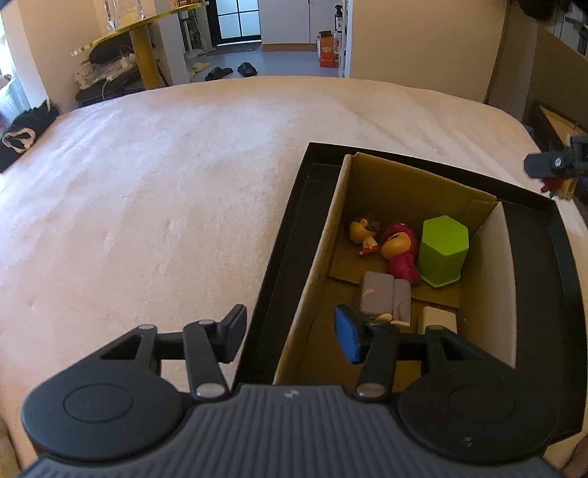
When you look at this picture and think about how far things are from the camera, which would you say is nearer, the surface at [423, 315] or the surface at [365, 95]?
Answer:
Between the surface at [365, 95] and the surface at [423, 315], the nearer to the camera turns out to be the surface at [423, 315].
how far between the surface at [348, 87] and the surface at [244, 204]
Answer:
The distance of the surface at [348, 87] from the surface at [244, 204] is about 43.6cm.
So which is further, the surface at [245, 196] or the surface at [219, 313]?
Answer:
Of the pair the surface at [245, 196] and the surface at [219, 313], the one farther out is the surface at [245, 196].
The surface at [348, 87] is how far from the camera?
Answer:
The image puts the surface at [348, 87] at a depth of 55.8cm.
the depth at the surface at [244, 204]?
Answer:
Relative to the camera, the surface at [244, 204] sits at a depth of 33.2cm.
